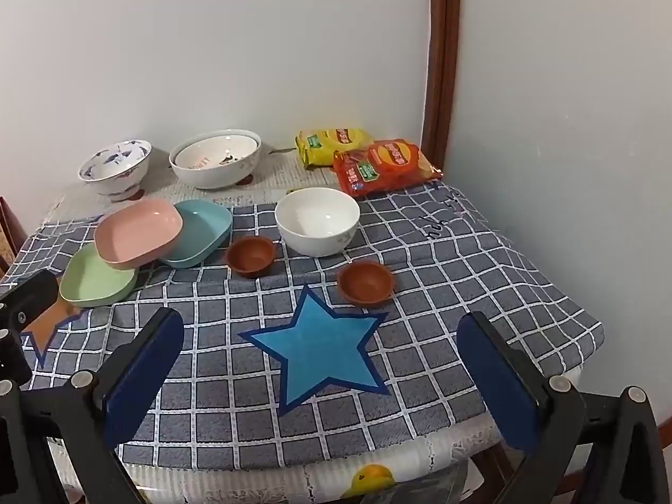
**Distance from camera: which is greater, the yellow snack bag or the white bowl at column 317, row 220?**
yellow snack bag

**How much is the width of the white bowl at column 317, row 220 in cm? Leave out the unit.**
11.8

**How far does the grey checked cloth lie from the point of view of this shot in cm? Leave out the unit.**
28.1

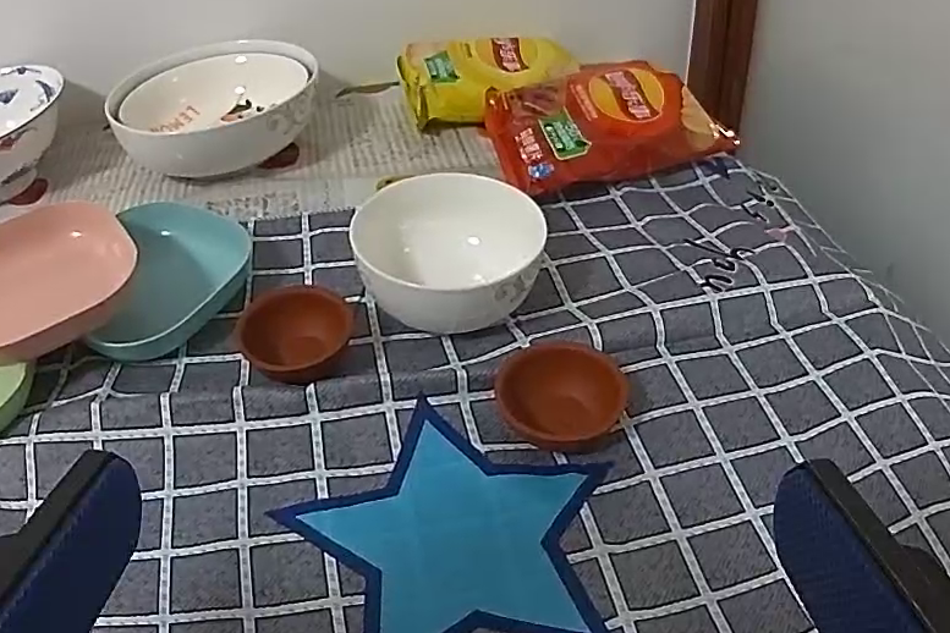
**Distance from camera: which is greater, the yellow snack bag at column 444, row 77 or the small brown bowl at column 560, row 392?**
yellow snack bag

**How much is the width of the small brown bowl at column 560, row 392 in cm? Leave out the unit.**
7.0

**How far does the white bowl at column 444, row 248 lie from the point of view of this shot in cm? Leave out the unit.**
51.3

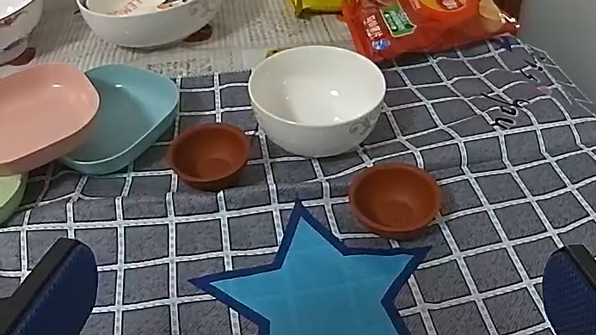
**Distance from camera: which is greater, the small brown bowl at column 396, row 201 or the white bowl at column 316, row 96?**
white bowl

